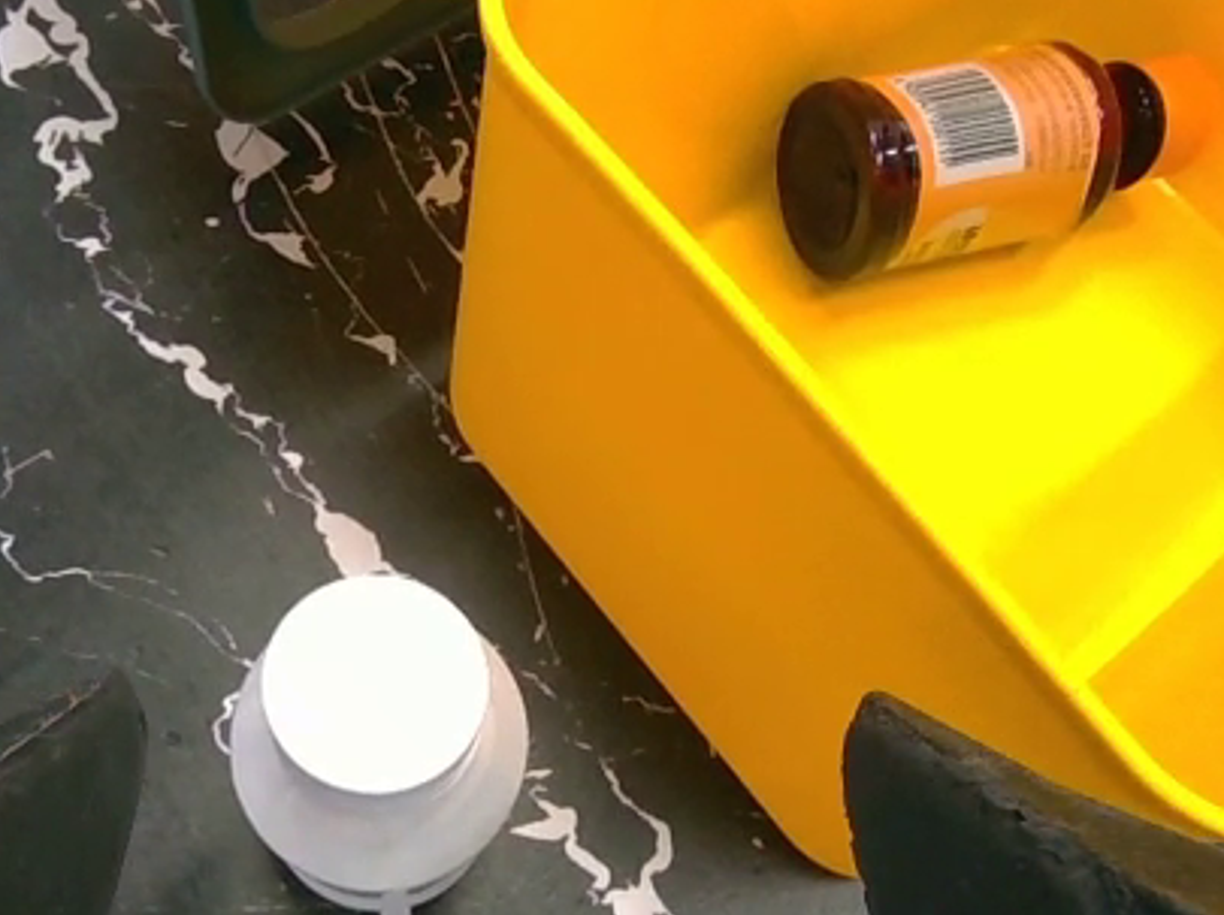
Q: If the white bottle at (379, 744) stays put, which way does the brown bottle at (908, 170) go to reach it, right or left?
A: Left
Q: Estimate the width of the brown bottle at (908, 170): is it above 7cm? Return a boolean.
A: False
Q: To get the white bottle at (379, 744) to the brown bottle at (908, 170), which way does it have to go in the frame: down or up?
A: Up
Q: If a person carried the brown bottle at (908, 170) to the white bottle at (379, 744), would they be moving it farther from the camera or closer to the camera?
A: Closer
